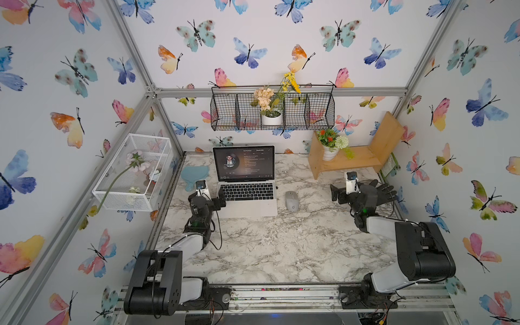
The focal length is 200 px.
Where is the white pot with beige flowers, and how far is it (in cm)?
(270, 111), 90.8 cm
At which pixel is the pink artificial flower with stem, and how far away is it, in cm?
(135, 160), 73.0 cm
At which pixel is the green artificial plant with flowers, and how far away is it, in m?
(328, 138), 0.974 m
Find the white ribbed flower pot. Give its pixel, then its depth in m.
(329, 153), 1.020 m
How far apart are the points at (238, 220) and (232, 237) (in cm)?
8.5
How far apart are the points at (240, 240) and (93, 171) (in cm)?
58.2
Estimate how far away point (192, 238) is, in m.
0.592
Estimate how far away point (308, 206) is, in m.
1.006
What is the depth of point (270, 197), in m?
1.030
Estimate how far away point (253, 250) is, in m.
0.873
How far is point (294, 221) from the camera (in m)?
0.957
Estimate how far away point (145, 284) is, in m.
0.440
